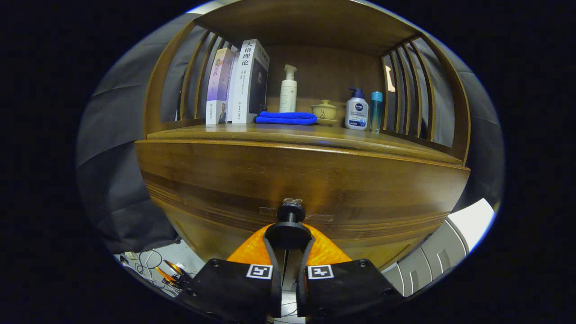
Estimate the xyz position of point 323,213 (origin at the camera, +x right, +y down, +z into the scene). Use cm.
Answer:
(3.4, 5.6, 14.8)

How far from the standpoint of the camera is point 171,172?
164mm

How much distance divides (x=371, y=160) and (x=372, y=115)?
0.319 meters

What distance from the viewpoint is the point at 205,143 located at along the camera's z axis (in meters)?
0.138

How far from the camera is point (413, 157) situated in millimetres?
114

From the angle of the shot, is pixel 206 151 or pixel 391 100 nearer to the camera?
pixel 206 151

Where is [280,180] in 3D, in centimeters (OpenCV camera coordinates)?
(-1.0, 1.4, 14.0)

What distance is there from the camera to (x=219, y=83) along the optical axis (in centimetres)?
24.5

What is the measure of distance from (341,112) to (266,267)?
48.2cm

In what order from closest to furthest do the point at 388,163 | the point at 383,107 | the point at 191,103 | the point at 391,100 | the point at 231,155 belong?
the point at 388,163 < the point at 231,155 < the point at 191,103 < the point at 391,100 < the point at 383,107

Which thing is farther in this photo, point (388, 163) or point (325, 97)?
point (325, 97)

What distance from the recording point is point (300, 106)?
432 mm

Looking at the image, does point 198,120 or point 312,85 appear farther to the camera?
point 312,85

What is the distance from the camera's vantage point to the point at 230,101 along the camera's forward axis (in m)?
0.286

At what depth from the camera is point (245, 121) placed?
28.4 cm

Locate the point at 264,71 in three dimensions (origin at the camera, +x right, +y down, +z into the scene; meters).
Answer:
(-0.077, -0.322, 0.335)

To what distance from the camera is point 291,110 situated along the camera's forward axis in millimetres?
349

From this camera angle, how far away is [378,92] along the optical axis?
0.304 meters

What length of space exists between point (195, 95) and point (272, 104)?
0.246m

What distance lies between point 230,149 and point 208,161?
36 mm

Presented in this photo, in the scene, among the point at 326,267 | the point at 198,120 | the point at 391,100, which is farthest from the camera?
the point at 391,100

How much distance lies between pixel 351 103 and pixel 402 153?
28.7 cm

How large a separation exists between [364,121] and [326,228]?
333 mm
